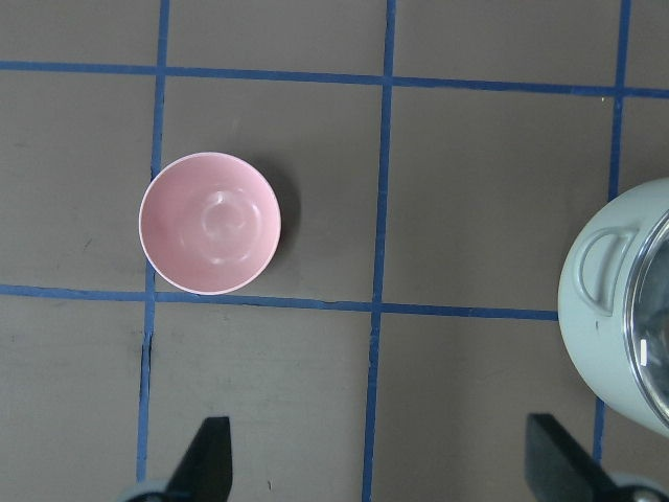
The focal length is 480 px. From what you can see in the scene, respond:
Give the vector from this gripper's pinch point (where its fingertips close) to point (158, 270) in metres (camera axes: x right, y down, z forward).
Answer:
(-0.182, -0.039, 0.294)

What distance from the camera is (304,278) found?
0.513 metres

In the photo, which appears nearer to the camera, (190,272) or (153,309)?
(190,272)

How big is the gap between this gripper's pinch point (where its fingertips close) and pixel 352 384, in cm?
36.2

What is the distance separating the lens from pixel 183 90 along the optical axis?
1.685 feet

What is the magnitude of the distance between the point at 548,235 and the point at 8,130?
58.6cm

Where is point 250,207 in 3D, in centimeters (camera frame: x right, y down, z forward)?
(-9.3, -4.4, 50.5)

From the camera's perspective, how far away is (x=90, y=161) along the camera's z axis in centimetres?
51.6

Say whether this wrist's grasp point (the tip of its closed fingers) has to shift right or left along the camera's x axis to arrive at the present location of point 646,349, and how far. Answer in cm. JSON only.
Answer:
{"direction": "right", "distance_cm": 25.0}

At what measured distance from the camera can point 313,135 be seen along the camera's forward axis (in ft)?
1.679

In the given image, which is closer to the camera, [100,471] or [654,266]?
[654,266]

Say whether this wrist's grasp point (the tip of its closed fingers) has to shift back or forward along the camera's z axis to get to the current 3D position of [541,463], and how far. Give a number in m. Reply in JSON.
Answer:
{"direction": "back", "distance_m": 0.027}

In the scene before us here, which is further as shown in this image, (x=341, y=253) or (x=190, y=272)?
(x=341, y=253)

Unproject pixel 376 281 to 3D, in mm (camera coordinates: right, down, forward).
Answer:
(40, 34, 512)

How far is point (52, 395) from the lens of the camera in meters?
0.518

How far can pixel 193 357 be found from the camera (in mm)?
515

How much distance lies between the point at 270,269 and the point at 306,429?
0.572 feet

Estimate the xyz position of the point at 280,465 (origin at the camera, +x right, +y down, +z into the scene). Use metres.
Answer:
(-0.062, 0.230, 0.515)

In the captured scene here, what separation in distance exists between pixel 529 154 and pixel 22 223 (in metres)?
0.545

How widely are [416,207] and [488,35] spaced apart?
0.645 ft

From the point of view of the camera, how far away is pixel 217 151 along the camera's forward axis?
1.685 feet

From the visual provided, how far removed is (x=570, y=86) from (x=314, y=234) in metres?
0.311

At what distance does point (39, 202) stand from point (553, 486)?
21.86 inches

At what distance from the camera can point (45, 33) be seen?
516mm

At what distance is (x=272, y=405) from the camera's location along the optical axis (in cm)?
51.4
